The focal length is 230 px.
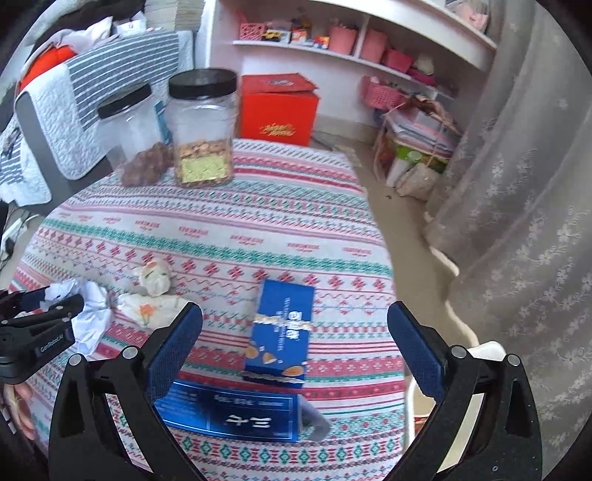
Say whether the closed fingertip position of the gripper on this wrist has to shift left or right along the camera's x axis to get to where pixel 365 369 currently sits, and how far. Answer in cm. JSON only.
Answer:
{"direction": "right", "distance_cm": 7.1}

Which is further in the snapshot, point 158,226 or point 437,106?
point 437,106

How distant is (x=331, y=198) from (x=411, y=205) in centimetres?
63.4

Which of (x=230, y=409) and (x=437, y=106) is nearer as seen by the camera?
(x=230, y=409)

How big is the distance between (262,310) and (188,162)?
24.3 centimetres

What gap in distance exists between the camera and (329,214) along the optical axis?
0.328m

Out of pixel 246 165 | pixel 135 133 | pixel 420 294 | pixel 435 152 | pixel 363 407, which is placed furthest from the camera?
pixel 435 152

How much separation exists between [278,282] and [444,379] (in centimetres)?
19.0

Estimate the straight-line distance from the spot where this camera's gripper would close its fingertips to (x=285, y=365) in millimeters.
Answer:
91

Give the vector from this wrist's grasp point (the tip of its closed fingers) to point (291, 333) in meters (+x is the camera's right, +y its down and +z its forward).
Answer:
(-0.006, 0.049, 0.072)

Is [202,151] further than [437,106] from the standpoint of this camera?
No

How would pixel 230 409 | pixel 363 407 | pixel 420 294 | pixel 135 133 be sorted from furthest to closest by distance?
1. pixel 420 294
2. pixel 135 133
3. pixel 363 407
4. pixel 230 409

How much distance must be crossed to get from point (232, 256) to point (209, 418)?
184 mm

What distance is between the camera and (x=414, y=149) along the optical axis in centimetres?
70.3

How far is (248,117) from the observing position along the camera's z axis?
0.676 m

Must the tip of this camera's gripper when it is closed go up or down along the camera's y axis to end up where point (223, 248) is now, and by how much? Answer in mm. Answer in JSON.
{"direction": "up", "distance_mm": 29}

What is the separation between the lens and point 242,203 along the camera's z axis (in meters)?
0.313

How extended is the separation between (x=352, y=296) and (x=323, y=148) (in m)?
0.878

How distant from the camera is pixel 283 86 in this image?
0.671m

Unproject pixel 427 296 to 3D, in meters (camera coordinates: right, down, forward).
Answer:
(0.387, 0.162, 0.584)

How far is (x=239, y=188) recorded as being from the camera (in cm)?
33.4

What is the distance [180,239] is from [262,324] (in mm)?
153

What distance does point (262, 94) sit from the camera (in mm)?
616

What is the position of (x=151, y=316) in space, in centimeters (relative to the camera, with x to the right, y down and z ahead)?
(-14.0, 7.3, 18.0)

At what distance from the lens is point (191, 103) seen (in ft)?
0.691

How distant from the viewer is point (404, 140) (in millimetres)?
677

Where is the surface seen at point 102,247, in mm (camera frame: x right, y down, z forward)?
(-268, 8, 230)
